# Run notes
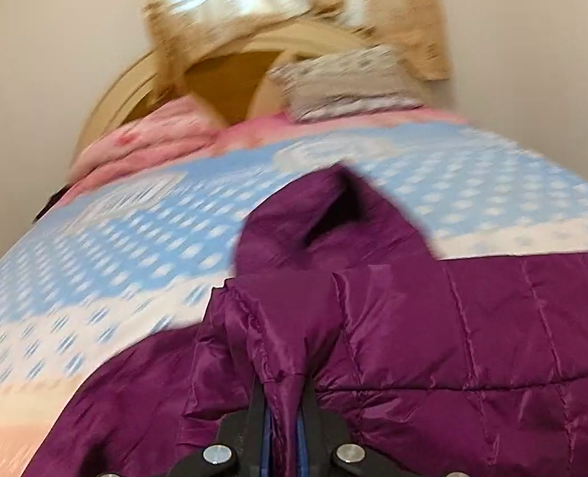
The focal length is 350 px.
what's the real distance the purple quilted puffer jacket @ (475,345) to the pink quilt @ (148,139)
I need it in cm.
120 centimetres
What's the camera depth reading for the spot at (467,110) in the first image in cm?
155 centimetres
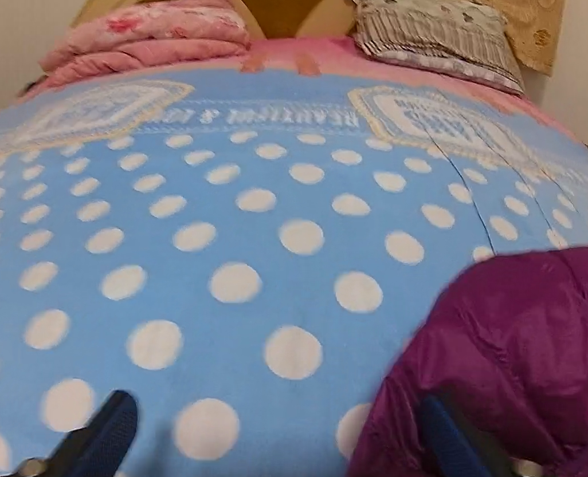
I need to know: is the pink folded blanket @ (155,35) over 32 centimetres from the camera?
yes
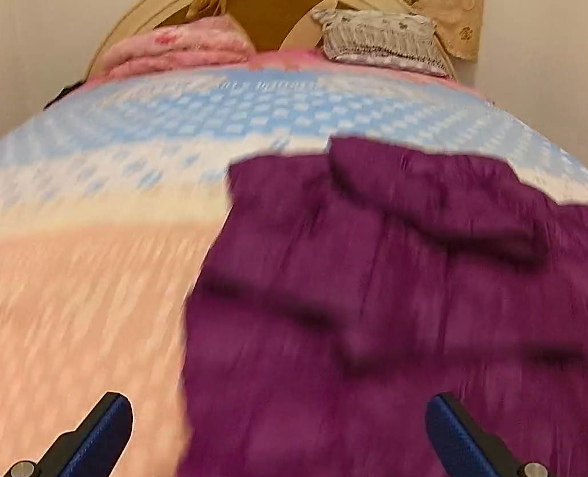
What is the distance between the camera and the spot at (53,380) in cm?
16 centimetres
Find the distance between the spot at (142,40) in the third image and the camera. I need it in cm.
103 centimetres
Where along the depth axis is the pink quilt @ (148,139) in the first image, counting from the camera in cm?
111 centimetres
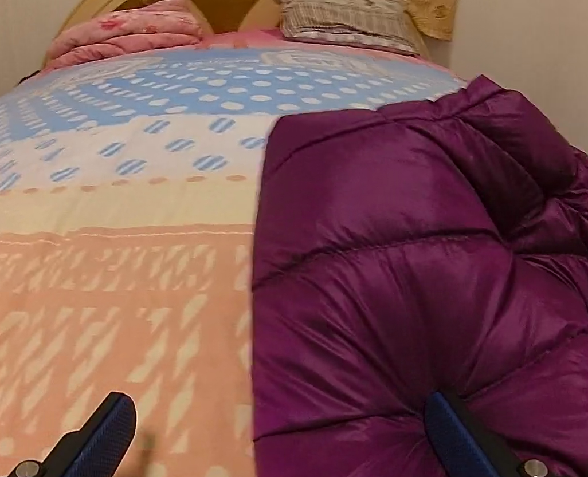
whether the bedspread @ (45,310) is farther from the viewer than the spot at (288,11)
no
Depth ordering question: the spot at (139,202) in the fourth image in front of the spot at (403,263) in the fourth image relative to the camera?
no
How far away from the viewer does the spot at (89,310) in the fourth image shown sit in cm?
16 centimetres
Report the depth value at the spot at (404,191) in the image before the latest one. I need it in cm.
28 centimetres
